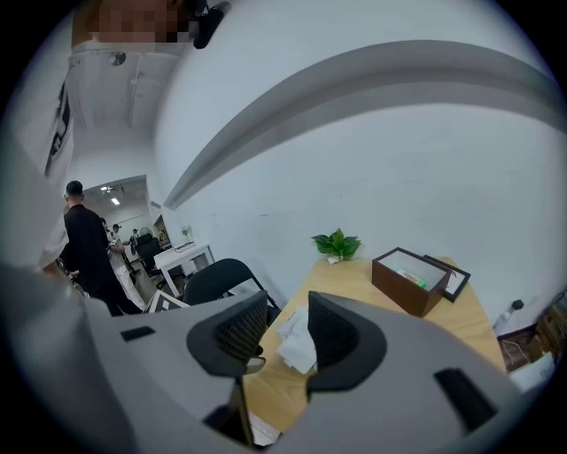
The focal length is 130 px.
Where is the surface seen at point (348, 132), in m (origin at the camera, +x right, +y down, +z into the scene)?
(0.246, -0.362, 0.427)

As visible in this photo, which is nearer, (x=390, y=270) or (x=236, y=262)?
(x=390, y=270)

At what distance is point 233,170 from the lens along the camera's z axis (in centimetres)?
83.8

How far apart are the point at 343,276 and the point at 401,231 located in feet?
0.965

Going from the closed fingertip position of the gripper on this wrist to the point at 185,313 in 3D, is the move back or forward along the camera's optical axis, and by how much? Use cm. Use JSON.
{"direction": "back", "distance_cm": 5.5}

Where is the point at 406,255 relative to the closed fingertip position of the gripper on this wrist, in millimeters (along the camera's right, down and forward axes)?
(409, 45, 242)

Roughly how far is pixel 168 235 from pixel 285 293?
2.722 metres

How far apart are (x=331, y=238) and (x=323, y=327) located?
51.5cm

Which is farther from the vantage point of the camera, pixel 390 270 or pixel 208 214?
pixel 208 214

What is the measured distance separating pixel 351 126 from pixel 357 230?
0.426 m

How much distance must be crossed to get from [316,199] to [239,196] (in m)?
0.544

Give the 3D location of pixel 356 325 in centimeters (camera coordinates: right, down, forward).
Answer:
(3.6, 5.1, 5.4)

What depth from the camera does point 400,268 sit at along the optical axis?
0.371m

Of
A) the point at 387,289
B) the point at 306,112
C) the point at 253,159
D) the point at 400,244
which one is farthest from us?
the point at 253,159

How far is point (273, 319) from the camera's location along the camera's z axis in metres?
0.726

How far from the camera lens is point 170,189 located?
1.366m

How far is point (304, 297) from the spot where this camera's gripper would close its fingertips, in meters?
0.393

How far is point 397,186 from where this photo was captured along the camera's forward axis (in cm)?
39.6

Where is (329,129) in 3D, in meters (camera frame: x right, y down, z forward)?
(0.180, -0.396, 0.461)

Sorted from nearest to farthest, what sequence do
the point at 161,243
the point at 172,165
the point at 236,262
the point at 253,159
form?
the point at 253,159, the point at 236,262, the point at 172,165, the point at 161,243

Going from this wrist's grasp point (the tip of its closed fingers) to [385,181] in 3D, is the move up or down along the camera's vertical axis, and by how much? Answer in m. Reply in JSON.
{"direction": "up", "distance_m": 0.220}

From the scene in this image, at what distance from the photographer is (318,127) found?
47.9cm

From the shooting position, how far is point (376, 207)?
460 millimetres

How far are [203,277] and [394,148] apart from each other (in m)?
1.098

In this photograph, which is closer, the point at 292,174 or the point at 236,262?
the point at 292,174

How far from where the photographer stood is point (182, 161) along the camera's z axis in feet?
3.125

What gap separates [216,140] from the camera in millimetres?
660
